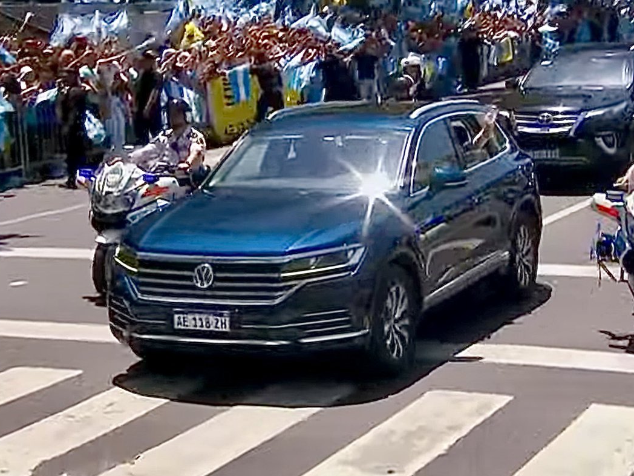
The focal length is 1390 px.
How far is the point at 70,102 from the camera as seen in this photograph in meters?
19.6

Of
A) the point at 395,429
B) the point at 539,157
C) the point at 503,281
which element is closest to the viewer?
the point at 395,429

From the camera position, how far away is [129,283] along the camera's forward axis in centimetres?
855

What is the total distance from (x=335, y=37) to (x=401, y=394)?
19564 mm

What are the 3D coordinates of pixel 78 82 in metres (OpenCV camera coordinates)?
(-3.42, -2.24, 19.96)

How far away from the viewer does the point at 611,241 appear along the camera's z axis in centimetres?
941

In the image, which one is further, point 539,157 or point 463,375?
point 539,157

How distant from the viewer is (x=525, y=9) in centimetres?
4196

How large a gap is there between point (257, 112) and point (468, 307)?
48.2 ft

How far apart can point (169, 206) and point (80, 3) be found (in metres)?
19.4

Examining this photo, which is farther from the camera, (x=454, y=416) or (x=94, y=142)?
(x=94, y=142)

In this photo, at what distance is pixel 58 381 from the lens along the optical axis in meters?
8.90

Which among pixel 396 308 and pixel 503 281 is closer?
pixel 396 308

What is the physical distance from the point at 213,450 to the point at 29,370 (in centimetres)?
232

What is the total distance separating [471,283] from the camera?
1010cm

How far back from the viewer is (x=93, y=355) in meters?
9.58

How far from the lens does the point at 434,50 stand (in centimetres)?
3201

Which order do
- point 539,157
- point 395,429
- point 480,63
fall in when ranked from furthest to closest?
point 480,63
point 539,157
point 395,429

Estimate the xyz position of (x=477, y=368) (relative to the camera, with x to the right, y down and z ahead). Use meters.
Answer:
(1.04, 0.84, 8.99)

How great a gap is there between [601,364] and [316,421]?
2.22m

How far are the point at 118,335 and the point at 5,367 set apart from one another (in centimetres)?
106

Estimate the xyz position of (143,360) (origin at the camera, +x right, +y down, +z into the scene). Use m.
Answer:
(-1.16, 0.82, 9.30)

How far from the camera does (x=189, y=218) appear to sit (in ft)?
28.7
